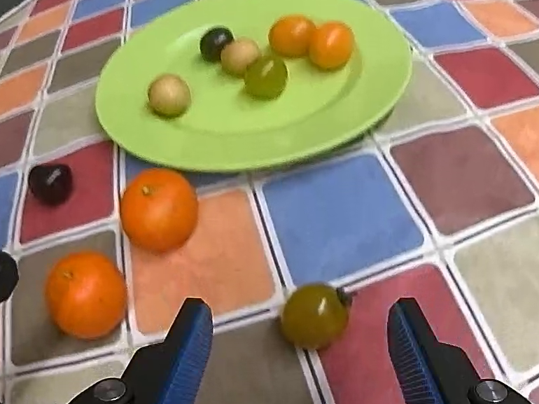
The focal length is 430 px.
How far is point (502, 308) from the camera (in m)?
0.177
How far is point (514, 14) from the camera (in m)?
0.354
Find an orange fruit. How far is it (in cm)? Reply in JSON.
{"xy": [85, 288], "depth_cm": 15.9}
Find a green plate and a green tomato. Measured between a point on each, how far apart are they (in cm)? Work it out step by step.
Green plate: pixel (229, 130), depth ≈ 25.3 cm
Green tomato: pixel (264, 80), depth ≈ 25.8 cm
Gap in the image plane ≈ 3.8 cm
Depth gap = 25.8 - 25.3 = 0.5 cm
Distance = √(gap in the image plane² + depth gap²) = √(3.8² + 0.5²) = 3.8 cm
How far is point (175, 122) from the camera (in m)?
0.262
